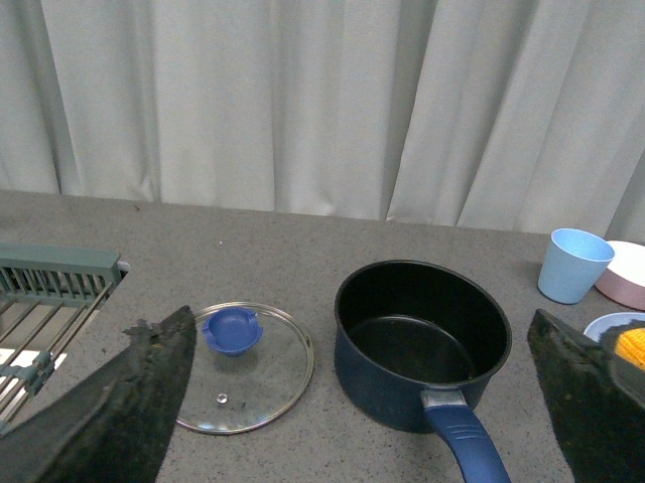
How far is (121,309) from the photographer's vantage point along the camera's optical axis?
49.6 centimetres

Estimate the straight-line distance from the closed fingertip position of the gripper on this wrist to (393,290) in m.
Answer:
0.383

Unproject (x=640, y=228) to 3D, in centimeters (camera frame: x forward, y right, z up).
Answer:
(71.9, 57.4, 3.5)

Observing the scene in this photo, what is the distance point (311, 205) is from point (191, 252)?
22.4cm

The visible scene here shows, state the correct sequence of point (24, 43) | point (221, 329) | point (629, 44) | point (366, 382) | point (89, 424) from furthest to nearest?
point (24, 43) → point (629, 44) → point (221, 329) → point (366, 382) → point (89, 424)

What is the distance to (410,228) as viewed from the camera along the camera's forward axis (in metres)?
0.698

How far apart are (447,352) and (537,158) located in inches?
15.08

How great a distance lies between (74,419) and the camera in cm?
6.3

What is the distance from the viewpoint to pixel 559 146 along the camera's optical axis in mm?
631

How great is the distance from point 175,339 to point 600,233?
0.829 meters

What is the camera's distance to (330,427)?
0.377 meters

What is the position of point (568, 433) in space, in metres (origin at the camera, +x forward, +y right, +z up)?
(0.084, 0.052, -0.039)

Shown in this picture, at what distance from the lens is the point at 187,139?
653 millimetres

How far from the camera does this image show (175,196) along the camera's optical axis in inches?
28.19

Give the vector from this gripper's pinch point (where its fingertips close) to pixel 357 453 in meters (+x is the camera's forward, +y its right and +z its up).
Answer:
(0.255, 0.021, -0.165)

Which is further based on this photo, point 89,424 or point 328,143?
point 328,143

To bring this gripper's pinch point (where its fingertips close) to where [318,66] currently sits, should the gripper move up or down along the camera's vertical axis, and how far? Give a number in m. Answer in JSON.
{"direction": "up", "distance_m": 0.282}

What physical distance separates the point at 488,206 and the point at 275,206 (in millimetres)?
369

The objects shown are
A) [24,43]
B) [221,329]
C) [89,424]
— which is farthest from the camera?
[24,43]

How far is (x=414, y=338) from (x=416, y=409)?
0.133 m

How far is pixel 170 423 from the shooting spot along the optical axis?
0.087 meters

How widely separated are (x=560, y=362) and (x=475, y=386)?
27.7 cm

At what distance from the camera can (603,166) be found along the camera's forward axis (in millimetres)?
632

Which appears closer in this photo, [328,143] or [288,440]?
[288,440]

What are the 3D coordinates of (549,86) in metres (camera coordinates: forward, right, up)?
(0.563, 0.321, 0.229)

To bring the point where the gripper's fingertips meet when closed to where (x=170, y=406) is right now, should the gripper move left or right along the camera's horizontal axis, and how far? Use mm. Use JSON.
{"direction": "left", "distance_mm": 43}

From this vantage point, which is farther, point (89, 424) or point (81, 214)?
point (81, 214)
